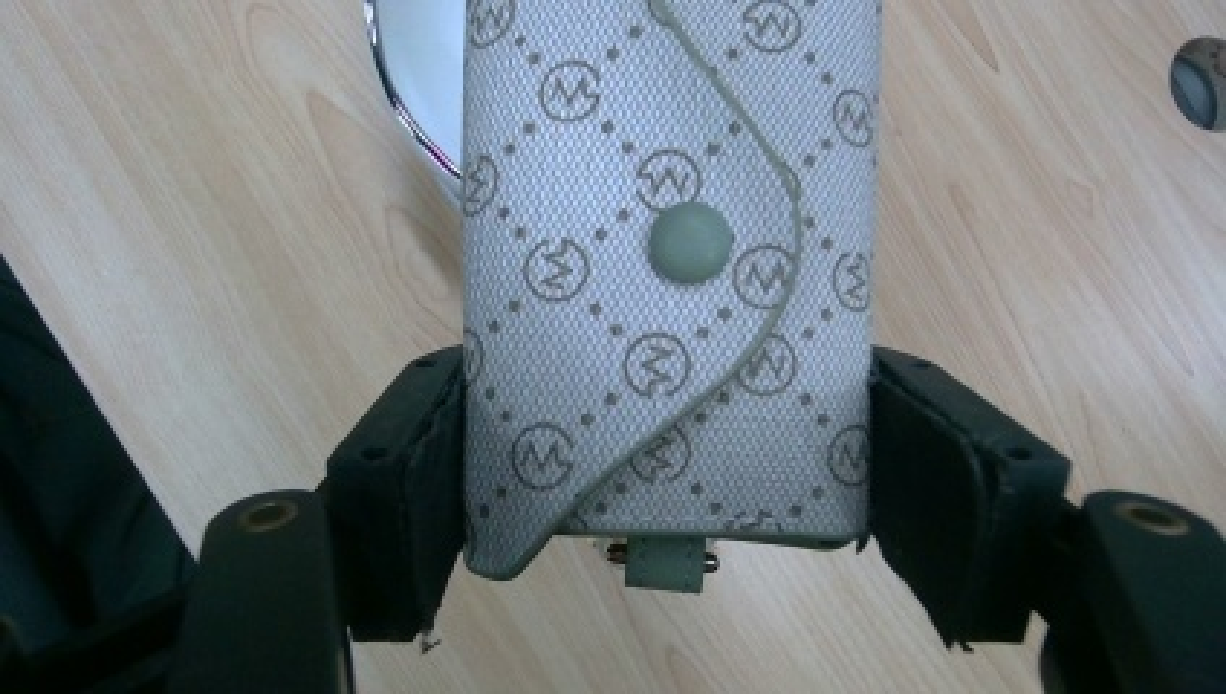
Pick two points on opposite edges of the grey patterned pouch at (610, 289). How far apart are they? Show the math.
True size ~ 5.0 cm
Opposite edges: (466, 289), (868, 289)
Size in pixels = 868 - 466 = 402 px
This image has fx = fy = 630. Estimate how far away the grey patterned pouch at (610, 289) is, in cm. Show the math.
Depth = focal length * true size / size in pixels = 630 * 5.0 / 402 = 7.8 cm
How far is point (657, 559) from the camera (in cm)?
8.4
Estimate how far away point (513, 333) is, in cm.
7.6
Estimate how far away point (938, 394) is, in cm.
7.6
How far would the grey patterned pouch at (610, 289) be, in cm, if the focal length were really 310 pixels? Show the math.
Depth = focal length * true size / size in pixels = 310 * 5.0 / 402 = 3.9 cm
